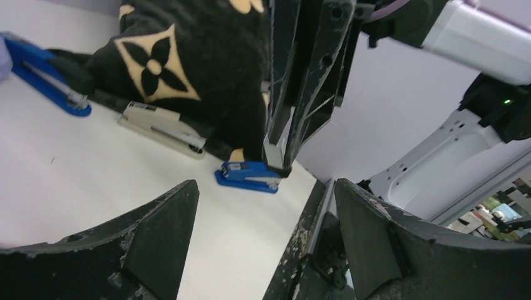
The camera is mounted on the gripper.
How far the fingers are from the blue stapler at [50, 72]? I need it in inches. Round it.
16
